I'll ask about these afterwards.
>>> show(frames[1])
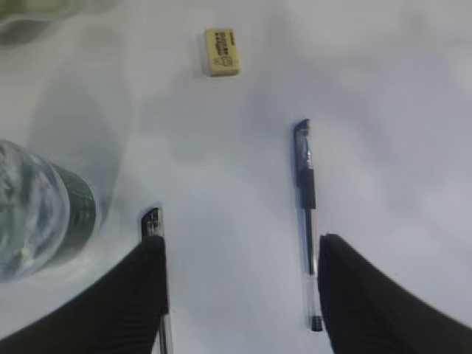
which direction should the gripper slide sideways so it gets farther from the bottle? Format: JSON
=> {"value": "right"}
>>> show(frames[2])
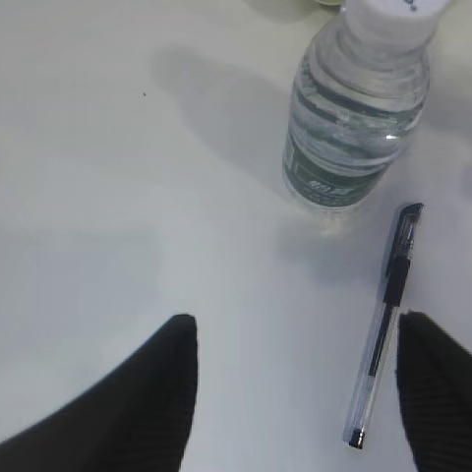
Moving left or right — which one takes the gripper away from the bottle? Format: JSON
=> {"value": "left"}
